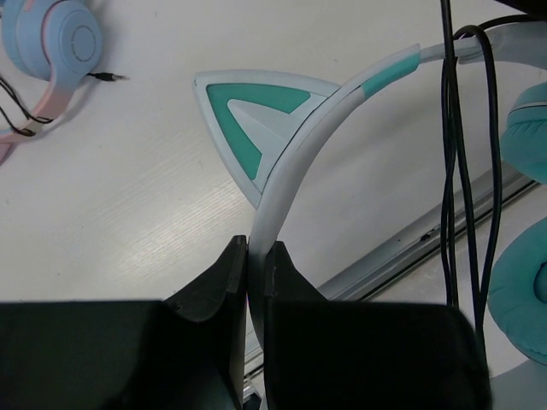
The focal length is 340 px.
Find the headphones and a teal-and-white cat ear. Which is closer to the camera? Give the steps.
Headphones: pixel (52, 38), depth ≈ 29.4 cm
Teal-and-white cat ear: pixel (255, 110), depth ≈ 12.0 cm
Comparison: 12.0 < 29.4
Answer: teal-and-white cat ear
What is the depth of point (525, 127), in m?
0.14
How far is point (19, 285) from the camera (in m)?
0.36
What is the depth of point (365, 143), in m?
0.37
